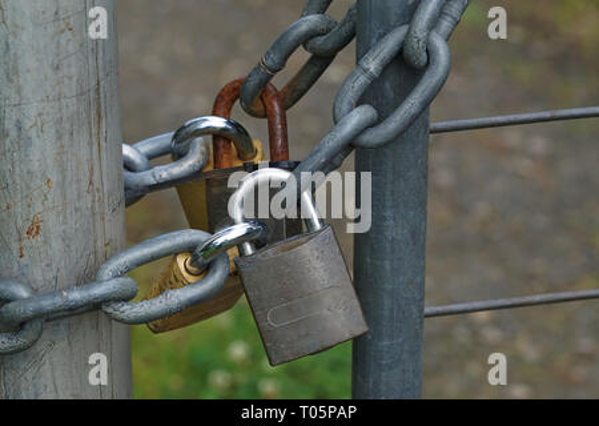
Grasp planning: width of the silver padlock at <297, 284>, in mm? About 48 mm.
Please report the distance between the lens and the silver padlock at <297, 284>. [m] 0.621 m.
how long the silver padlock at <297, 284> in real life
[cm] Roughly 8.8 cm at its longest.
